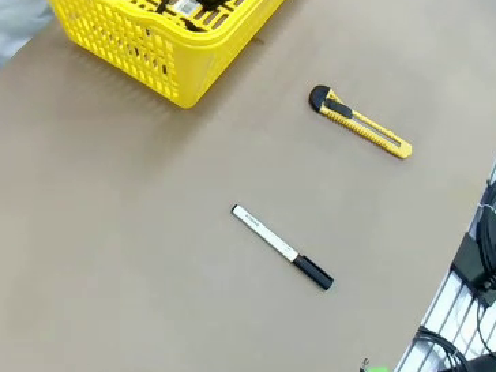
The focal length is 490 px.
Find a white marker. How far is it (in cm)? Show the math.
Pixel: (323, 280)
Edges: (234, 206), (330, 285)
Apparent size = sqrt((330 - 234)**2 + (285 - 206)**2) = 124 px
True size ~ 13.6 cm
Distance from the camera = focal length * true size / apparent size = 490 * 13.6 / 124 = 53.7 cm
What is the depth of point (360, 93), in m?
0.590
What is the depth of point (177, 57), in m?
0.433
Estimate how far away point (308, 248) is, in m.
0.536
